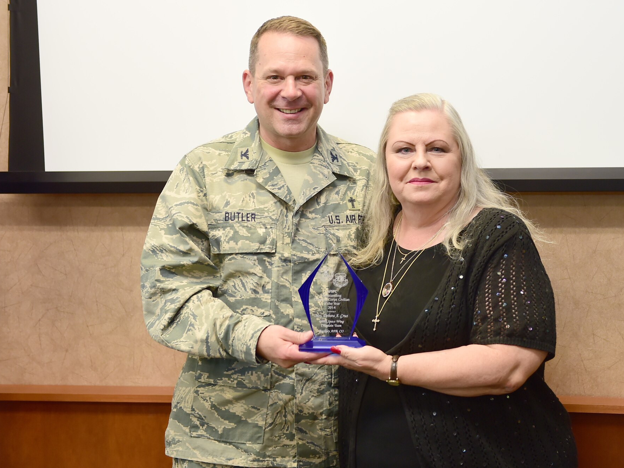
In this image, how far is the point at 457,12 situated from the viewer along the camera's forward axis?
80.4 inches

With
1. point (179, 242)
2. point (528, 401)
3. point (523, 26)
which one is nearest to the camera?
point (528, 401)

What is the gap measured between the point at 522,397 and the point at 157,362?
1.54 m

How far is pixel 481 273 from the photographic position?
1.24m

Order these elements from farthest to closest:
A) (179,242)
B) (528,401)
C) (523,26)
(523,26)
(179,242)
(528,401)

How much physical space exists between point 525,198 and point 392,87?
68cm

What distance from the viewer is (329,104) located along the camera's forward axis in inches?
83.5

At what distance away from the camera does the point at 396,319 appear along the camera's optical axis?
52.0 inches

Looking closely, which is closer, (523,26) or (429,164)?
(429,164)

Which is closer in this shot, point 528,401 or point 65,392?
point 528,401

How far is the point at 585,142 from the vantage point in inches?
79.8

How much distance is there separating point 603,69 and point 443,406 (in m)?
1.50

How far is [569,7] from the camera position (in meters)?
2.00

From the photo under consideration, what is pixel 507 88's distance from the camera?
2047mm

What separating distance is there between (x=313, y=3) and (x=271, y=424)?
1.55 meters

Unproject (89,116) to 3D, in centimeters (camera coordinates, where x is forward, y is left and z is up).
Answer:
(218, 91, 48)

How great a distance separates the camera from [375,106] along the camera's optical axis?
2098 mm

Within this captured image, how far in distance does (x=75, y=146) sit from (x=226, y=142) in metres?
0.87

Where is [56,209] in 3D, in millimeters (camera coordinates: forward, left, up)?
(2277, 1098, 104)

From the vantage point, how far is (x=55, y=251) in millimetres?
2283

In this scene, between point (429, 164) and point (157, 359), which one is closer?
point (429, 164)

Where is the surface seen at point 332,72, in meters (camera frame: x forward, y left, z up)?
(1.80, -0.07, 0.55)

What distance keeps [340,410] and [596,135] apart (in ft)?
4.70
